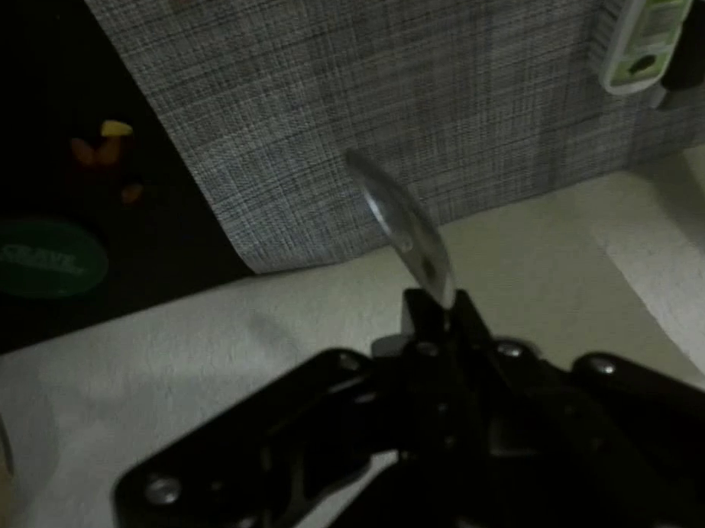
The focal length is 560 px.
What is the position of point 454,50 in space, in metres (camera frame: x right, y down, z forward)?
(0.058, -0.122, 0.323)

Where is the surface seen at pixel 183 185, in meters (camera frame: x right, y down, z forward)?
(-0.110, -0.051, 0.360)

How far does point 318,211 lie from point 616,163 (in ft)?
0.761

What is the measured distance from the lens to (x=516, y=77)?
350 mm

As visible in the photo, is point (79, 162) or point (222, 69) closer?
point (222, 69)

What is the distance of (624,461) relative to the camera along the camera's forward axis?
0.286ft

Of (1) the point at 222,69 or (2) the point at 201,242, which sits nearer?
(1) the point at 222,69

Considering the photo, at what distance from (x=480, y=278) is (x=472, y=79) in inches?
5.90

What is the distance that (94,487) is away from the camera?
406 mm

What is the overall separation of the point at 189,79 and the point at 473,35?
160 millimetres

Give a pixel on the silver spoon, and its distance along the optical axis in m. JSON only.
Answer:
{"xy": [405, 229], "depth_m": 0.165}

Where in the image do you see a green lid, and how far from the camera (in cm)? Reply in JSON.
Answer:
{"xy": [36, 257], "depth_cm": 38.4}

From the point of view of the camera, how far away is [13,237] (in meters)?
0.364

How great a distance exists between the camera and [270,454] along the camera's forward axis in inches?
3.67

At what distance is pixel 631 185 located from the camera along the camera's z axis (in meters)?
0.441

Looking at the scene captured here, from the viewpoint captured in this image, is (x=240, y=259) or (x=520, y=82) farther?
(x=240, y=259)

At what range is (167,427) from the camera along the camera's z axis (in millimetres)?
419

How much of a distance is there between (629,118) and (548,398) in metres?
0.361

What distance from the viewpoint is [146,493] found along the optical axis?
0.081m
